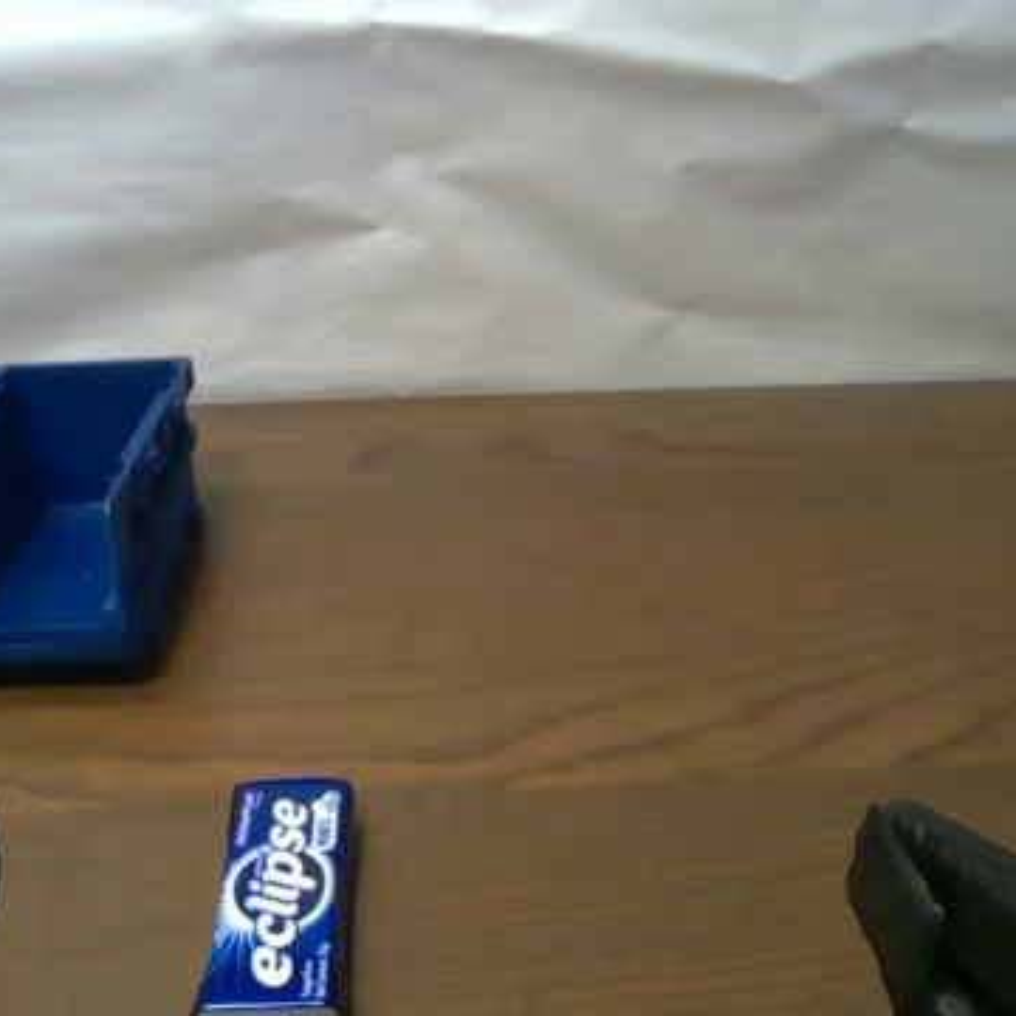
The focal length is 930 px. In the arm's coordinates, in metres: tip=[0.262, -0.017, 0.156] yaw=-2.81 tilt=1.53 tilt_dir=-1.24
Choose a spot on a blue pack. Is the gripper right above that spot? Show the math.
Blue pack: at (277, 969)
Where the gripper would land: below the picture
Offset right in the picture ~ -0.045 m
Offset up in the picture ~ 0.077 m
Picture right, in the arm's axes = (cos(yaw), sin(yaw)) = (cos(-2.81), sin(-2.81)) = (-0.946, -0.326)
Picture up, in the arm's axes = (-sin(yaw), cos(yaw)) = (0.326, -0.946)
Move = offset right * picture right + offset up * picture up = -0.045 * (-0.946, -0.326) + 0.077 * (0.326, -0.946) = (0.068, -0.058) m
New position = tip + move = (0.262, -0.017) + (0.068, -0.058) = (0.330, -0.075) m
Distance to move = sqrt(0.068**2 + (-0.058)**2) = 0.089 m
Lined up (within 0.02 m)? 0.089 >= 0.02, so no
